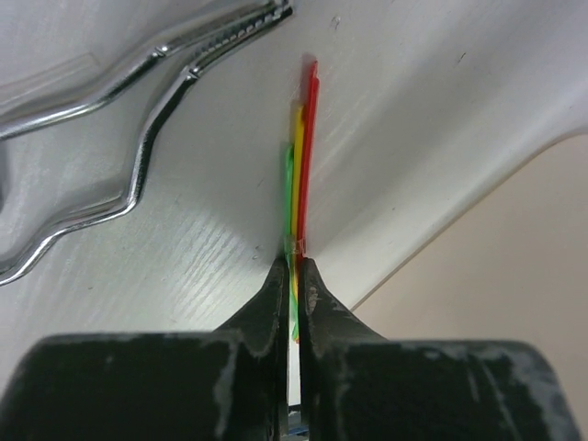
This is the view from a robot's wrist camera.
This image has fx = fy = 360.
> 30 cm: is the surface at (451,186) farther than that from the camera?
No.
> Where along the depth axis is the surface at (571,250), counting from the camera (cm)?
It's about 13.3 cm away.
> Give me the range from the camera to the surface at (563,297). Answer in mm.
Maybe 129 mm.
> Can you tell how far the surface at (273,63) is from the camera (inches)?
It's about 3.3 in away.
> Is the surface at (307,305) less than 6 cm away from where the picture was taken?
No.
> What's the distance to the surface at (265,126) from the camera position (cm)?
About 9.6 cm.
